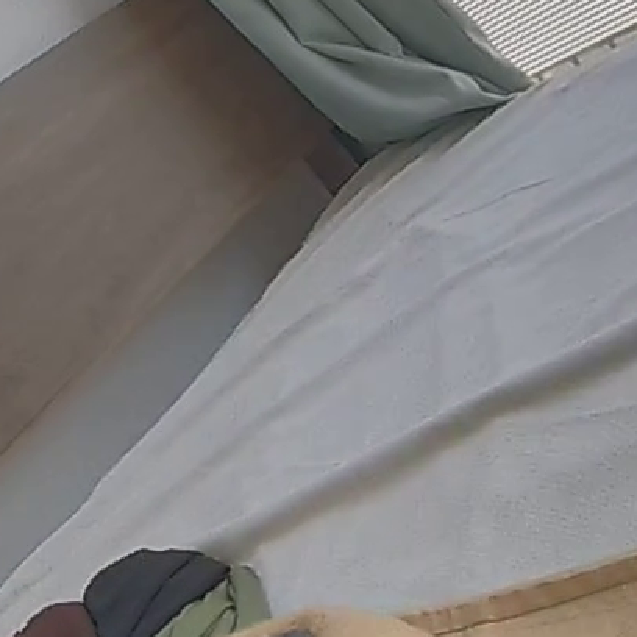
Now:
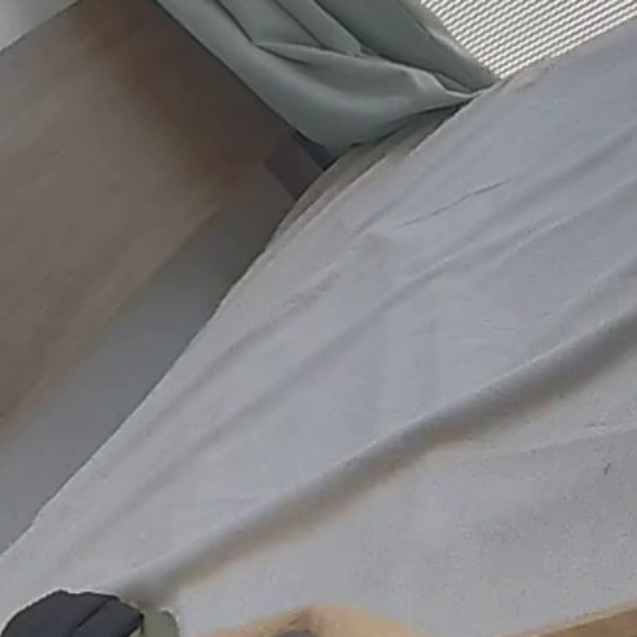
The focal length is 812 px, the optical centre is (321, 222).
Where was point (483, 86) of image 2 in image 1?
[518, 89]
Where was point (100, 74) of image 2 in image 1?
[151, 68]
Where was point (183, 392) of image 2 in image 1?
[238, 372]
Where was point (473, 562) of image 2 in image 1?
[545, 509]
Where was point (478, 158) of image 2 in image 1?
[518, 157]
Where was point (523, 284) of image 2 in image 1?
[573, 273]
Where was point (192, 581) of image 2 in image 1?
[273, 538]
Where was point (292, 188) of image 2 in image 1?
[330, 182]
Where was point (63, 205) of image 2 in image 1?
[116, 193]
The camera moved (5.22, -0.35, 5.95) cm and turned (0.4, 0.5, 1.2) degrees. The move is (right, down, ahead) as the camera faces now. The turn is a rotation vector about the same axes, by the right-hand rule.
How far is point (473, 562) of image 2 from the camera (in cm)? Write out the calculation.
Match in image 1: (545, 509)
Lens distortion: too large to triangulate
Estimated depth: about 37.7 cm
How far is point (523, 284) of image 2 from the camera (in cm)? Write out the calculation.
Match in image 1: (573, 273)
Lens distortion: too large to triangulate
Estimated depth: about 58.0 cm
